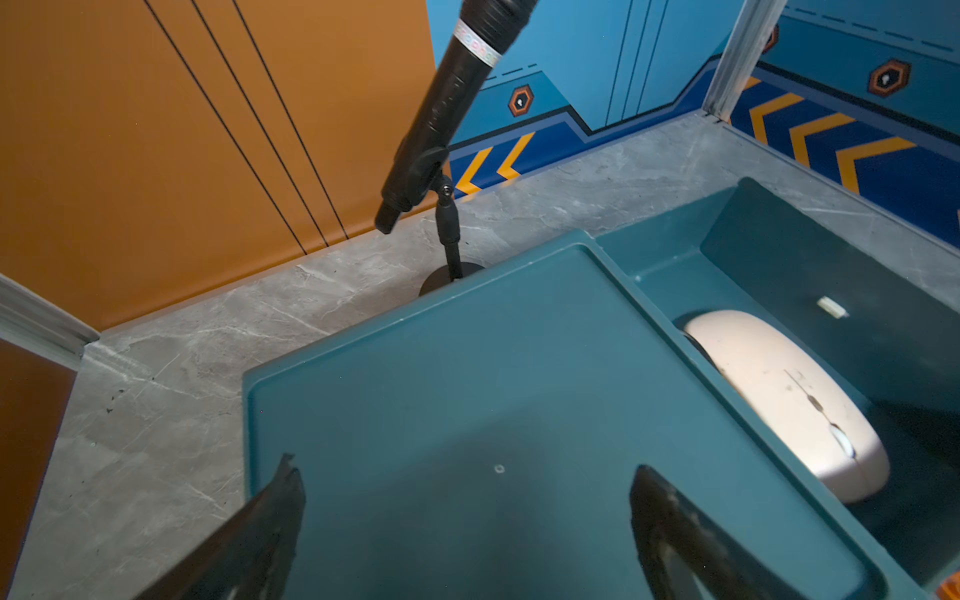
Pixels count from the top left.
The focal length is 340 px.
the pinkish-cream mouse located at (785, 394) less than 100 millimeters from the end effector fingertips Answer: No
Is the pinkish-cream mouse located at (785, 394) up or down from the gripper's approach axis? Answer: Down
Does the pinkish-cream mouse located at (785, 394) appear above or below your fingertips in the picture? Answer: Above
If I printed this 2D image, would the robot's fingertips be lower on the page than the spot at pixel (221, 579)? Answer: No
